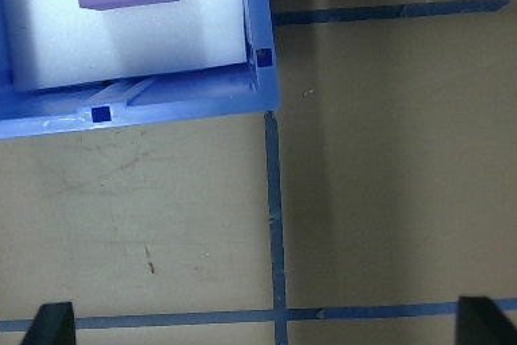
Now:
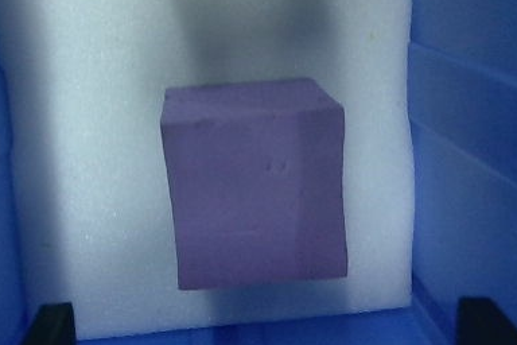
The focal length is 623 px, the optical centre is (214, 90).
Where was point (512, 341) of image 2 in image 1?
on the gripper
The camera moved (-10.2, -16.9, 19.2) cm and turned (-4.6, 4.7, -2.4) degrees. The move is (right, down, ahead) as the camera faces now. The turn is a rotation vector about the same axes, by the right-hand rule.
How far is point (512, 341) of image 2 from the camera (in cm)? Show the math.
Same point in image 1: it moves with the camera, so can't triangulate
Estimated depth ≈ 12.0 cm
